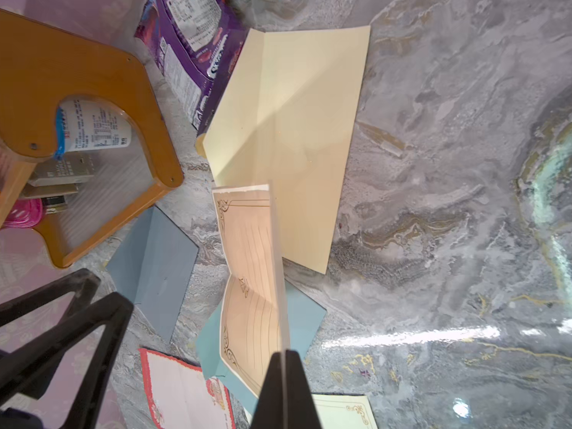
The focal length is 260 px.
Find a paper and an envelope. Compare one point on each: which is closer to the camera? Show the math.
Paper: at (280, 130), depth ≈ 27.8 cm
Envelope: at (305, 312), depth ≈ 30.7 cm
Comparison: 27.8 < 30.7
Closer: paper
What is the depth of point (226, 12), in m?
0.263
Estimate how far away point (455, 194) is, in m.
0.209
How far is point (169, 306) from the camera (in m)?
0.453
